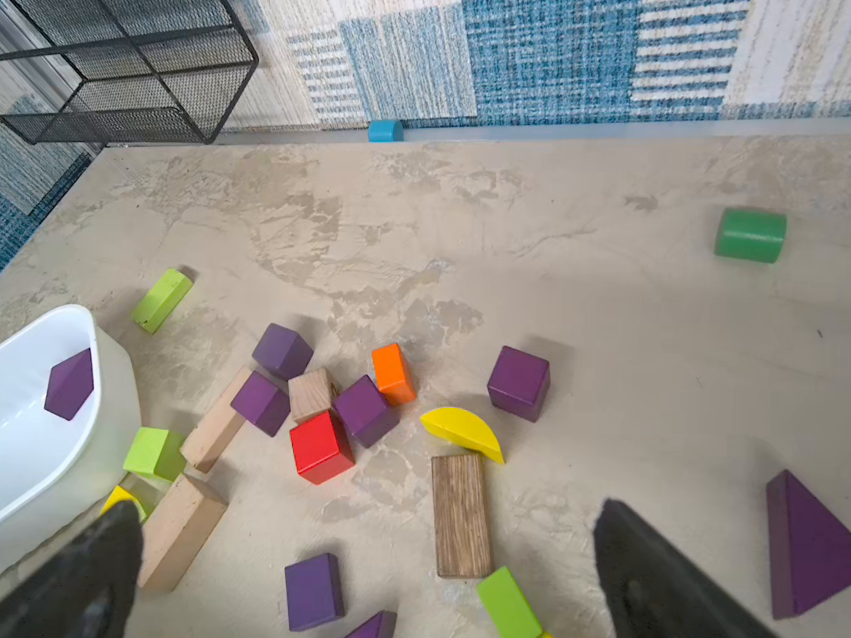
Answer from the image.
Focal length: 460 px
The estimated depth of the purple cube seen at column 521, row 376 from the camera is 282 millimetres.
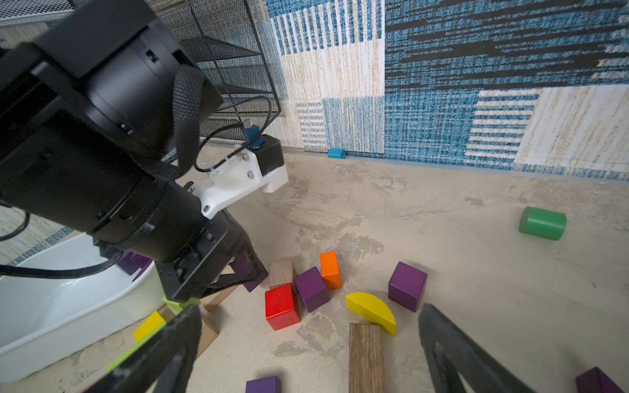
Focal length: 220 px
The estimated depth of the purple cube seen at column 407, row 283 from the camera is 223 millimetres.
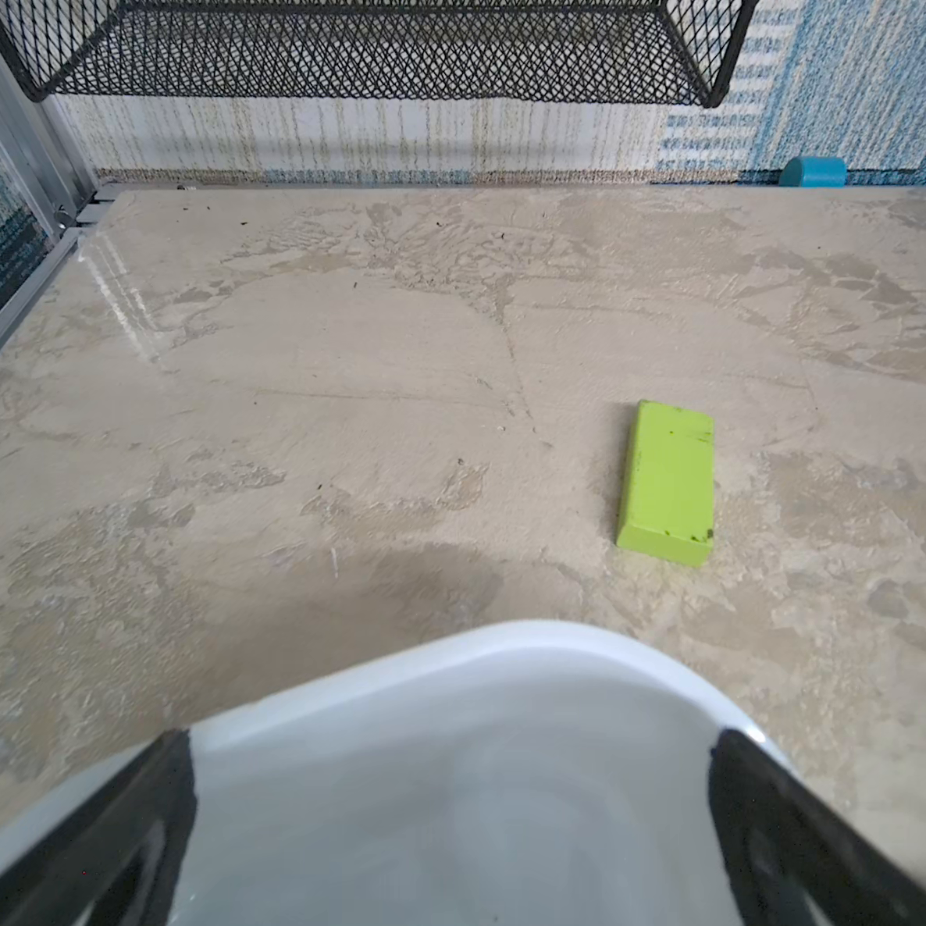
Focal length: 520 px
The estimated depth of the green cube seen at column 669, row 466 from the camera is 192 millimetres.
